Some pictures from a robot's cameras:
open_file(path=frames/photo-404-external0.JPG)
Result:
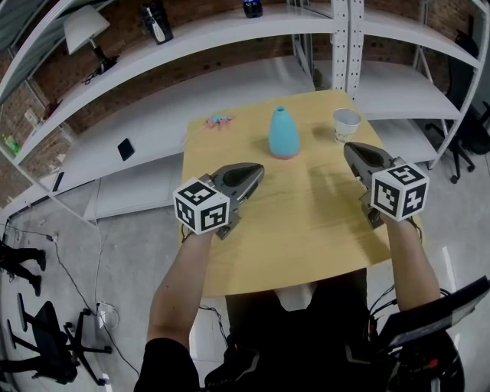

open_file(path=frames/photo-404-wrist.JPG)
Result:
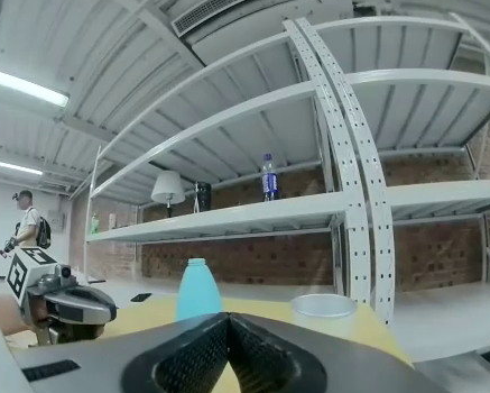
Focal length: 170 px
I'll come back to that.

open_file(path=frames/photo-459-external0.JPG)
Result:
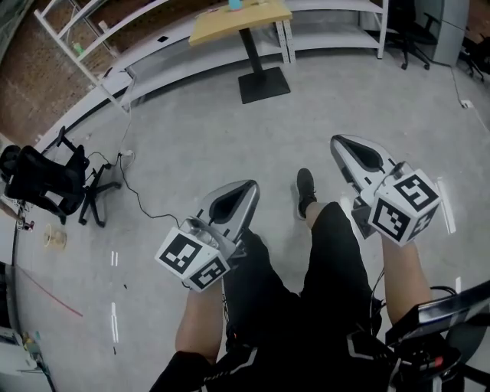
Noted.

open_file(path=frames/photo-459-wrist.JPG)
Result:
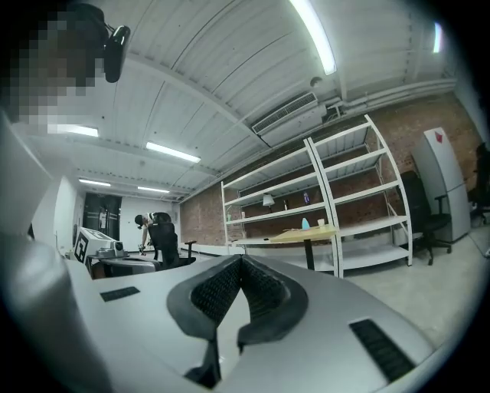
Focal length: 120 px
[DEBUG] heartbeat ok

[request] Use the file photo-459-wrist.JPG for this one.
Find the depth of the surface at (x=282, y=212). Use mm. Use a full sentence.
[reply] The range from the camera to the surface at (x=282, y=212) is 1659 mm.
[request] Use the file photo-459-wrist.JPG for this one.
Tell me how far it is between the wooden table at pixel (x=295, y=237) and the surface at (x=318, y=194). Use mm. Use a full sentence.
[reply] The vector from the wooden table at pixel (x=295, y=237) to the surface at (x=318, y=194) has a length of 1371 mm.
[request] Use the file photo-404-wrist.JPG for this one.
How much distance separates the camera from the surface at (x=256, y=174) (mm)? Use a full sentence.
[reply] The camera is separated from the surface at (x=256, y=174) by 1215 mm.
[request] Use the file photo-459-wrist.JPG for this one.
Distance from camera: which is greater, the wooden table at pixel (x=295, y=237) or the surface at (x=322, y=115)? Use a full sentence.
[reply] Of the two, the wooden table at pixel (x=295, y=237) and the surface at (x=322, y=115), the farther is the surface at (x=322, y=115).
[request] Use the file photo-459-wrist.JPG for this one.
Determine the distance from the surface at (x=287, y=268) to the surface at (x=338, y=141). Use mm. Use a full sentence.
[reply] Between the surface at (x=287, y=268) and the surface at (x=338, y=141), the distance is 2057 mm.
